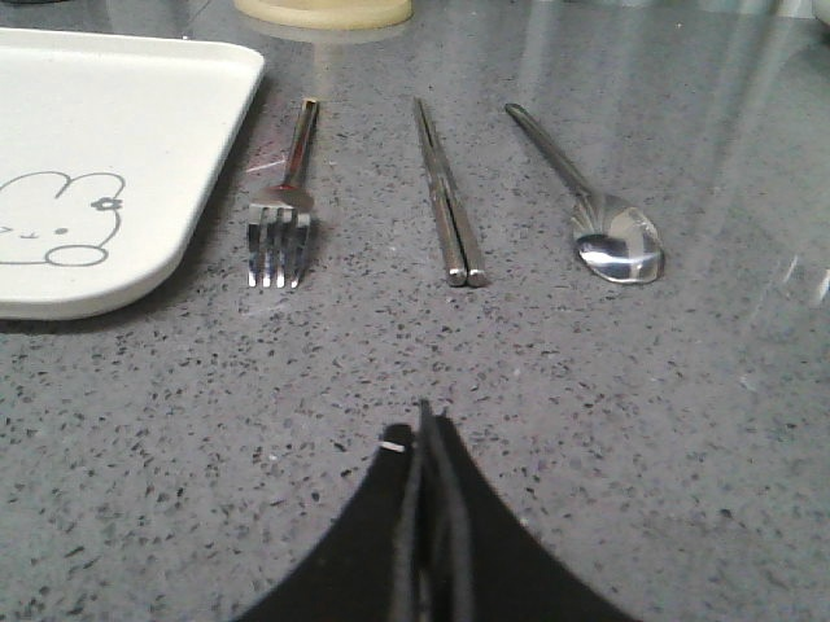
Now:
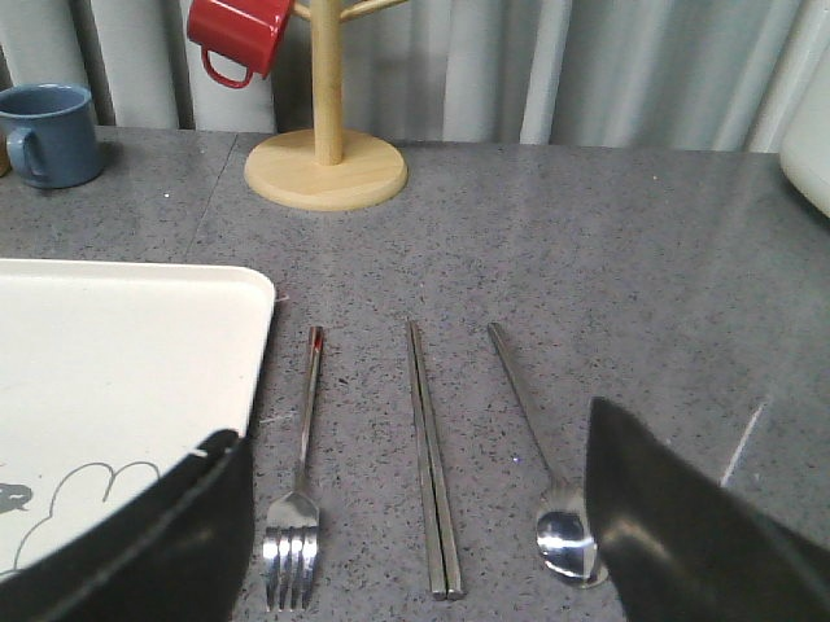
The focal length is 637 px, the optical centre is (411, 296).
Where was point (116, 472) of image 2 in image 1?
[72, 178]
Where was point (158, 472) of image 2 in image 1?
[123, 181]
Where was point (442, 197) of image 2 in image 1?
[451, 27]
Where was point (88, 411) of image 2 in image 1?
[45, 138]
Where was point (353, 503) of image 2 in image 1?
[354, 216]
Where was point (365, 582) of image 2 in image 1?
[368, 271]
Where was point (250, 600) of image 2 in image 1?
[230, 278]
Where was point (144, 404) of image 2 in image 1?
[110, 136]
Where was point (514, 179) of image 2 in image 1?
[528, 19]
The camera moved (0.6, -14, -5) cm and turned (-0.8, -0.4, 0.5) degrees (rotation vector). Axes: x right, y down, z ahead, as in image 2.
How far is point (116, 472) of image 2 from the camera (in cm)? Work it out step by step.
Match in image 1: (72, 178)
Lens distortion: small
Without the rotation = (72, 178) rotated by (0.8, 0.4, -0.5) degrees = (76, 172)
Shift in y = 172 − 472 = -300 px
Pixels from centre = 172 − 296 = -124 px
Depth = (focal length × move down − pixels from centre × move ahead) ÷ shift = (637 × (-14) − (-124) × (-5)) ÷ (-300) = (-8918 − 620) ÷ (-300) = -9538 ÷ (-300) = 31.8 cm
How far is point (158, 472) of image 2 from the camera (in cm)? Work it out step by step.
Match in image 1: (123, 181)
Lens distortion: small
Without the rotation = (123, 181) rotated by (0.8, 0.4, -0.5) degrees = (127, 175)
Shift in y = 175 − 472 = -297 px
Pixels from centre = 175 − 296 = -121 px
Depth = (focal length × move down − pixels from centre × move ahead) ÷ shift = (637 × (-14) − (-121) × (-5)) ÷ (-297) = (-8918 − 605) ÷ (-297) = -9523 ÷ (-297) = 32.1 cm
